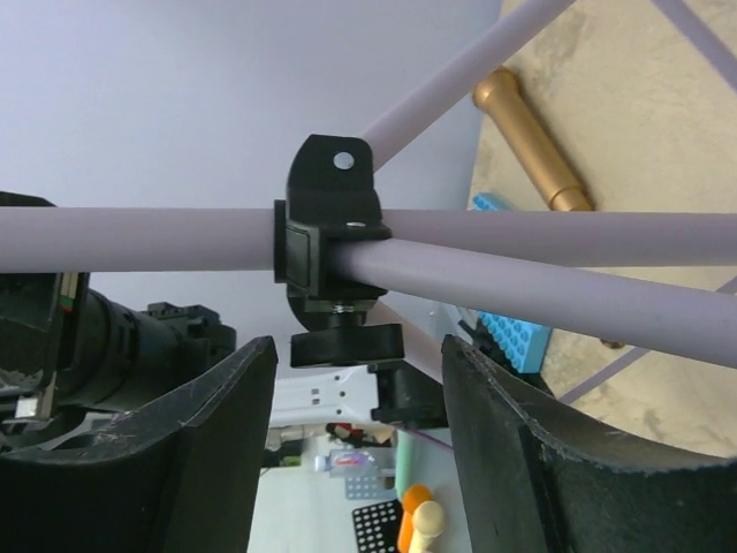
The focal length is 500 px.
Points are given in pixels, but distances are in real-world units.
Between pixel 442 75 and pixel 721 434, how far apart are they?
26.7cm

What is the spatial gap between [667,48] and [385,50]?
1.220 feet

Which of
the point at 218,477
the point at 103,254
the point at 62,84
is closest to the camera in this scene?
the point at 218,477

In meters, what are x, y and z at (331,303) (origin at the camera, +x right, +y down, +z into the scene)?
(-0.010, 0.008, 0.138)

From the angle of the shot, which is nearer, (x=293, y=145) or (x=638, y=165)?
(x=638, y=165)

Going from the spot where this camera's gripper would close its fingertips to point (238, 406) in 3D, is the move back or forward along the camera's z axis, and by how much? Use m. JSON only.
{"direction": "back", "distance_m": 0.045}

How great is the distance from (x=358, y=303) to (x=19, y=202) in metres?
0.127

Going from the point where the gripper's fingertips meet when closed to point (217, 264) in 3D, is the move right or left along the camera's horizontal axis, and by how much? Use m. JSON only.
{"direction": "left", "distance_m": 0.041}

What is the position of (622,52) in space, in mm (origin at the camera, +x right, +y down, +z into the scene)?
(188, -166, 373)

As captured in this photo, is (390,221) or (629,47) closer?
(390,221)

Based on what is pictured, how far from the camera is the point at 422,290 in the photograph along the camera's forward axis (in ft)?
0.401

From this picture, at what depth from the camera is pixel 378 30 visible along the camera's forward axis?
617 mm

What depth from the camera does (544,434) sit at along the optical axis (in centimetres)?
7.4

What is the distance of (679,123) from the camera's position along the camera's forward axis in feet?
1.054

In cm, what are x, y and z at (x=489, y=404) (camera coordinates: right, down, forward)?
(2.2, 2.4, 9.1)

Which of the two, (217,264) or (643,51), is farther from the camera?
(643,51)

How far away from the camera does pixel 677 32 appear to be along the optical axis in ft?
1.054

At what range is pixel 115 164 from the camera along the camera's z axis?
2.105 feet

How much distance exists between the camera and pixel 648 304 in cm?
9.9

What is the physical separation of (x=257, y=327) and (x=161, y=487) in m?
0.748

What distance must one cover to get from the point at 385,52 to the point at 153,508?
2.132 ft

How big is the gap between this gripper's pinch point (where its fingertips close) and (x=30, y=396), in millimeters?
123

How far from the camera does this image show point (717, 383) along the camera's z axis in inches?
11.58

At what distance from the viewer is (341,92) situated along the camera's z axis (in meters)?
0.646

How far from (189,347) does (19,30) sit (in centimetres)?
49.3

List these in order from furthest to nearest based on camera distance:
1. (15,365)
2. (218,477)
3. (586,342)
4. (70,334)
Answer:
(586,342) > (70,334) > (15,365) > (218,477)

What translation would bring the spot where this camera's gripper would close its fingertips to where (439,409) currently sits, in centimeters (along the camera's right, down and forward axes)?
(7.2, 10.0, 33.3)
